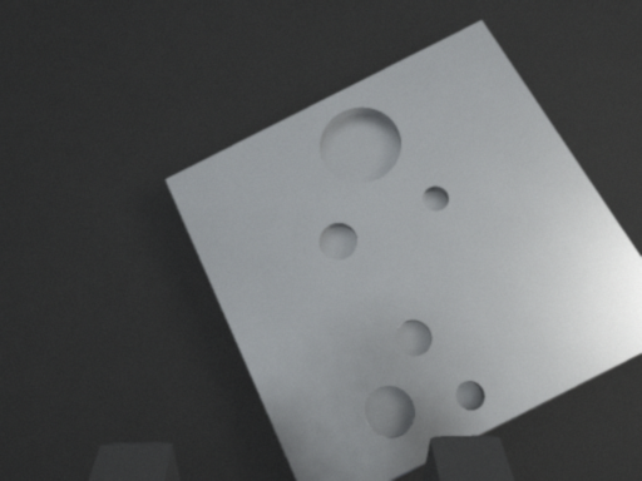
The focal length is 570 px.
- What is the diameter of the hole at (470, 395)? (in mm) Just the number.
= 8
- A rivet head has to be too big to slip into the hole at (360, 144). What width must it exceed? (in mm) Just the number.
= 27
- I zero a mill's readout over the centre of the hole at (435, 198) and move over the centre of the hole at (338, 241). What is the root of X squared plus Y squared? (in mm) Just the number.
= 34
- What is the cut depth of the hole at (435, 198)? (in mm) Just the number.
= 5
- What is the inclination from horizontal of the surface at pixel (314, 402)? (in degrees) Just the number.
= 0
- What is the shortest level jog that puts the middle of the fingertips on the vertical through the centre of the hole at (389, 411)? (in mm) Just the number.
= 20
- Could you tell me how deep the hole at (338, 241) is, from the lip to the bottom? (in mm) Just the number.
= 5
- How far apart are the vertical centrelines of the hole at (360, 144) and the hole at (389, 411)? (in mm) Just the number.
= 85
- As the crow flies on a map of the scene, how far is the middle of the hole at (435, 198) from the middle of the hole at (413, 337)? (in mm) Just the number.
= 44
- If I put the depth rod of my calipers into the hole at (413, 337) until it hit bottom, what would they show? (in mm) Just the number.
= 4
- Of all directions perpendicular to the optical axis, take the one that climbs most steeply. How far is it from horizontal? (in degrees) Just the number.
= 15
